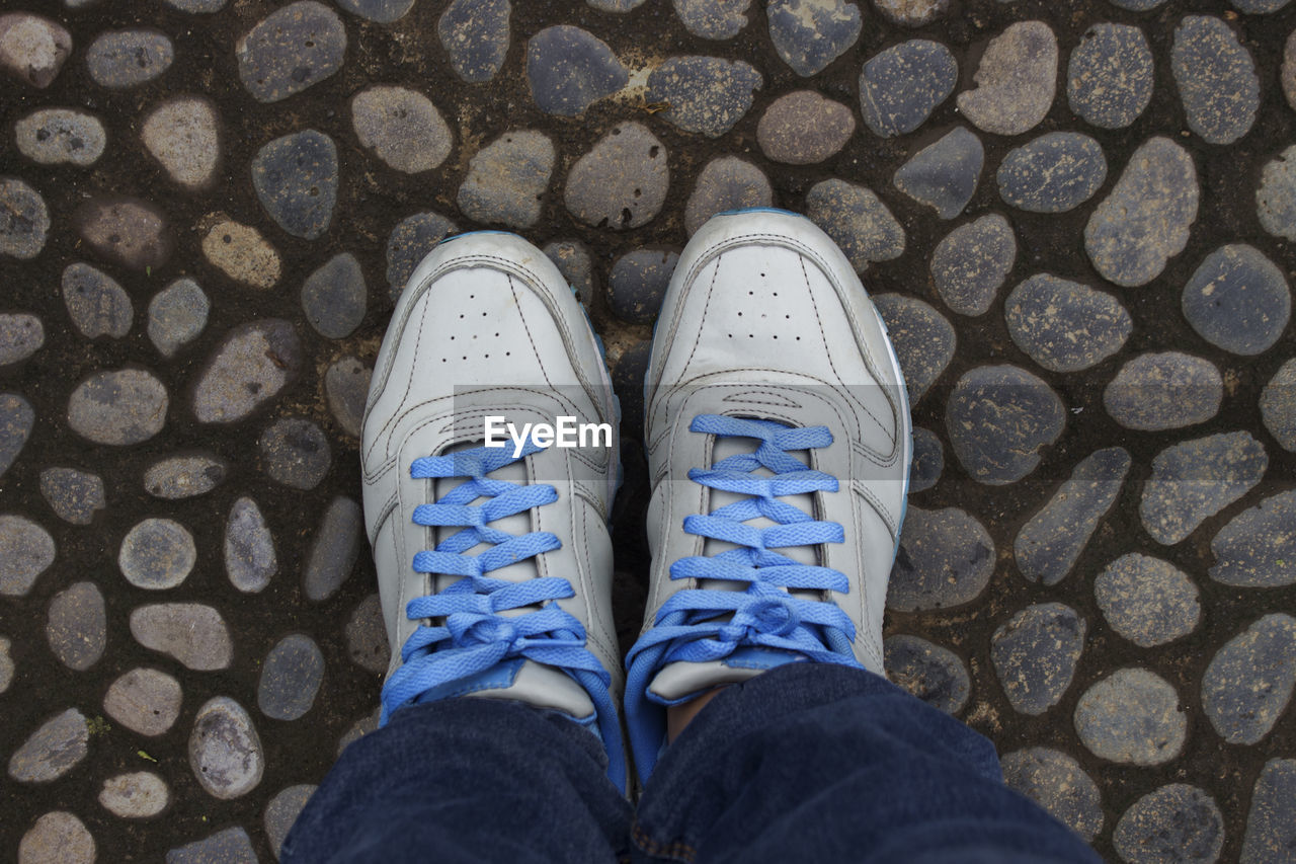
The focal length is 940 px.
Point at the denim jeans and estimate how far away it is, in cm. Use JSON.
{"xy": [697, 794], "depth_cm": 30.8}
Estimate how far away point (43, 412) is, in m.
0.441
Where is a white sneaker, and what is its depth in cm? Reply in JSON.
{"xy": [766, 467], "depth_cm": 41.3}
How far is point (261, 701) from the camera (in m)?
0.446
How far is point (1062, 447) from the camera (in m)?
0.437
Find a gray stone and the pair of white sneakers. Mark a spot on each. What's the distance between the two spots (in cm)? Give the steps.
Gray stone: at (1144, 214), depth ≈ 42.6 cm
Pair of white sneakers: at (716, 470), depth ≈ 41.1 cm
Difference across the image ≈ 22.8 cm
Depth difference = 42.6 - 41.1 = 1.5 cm
Straight-line distance = √(difference across the image² + depth difference²) = √(22.8² + 1.5²) = 22.8 cm
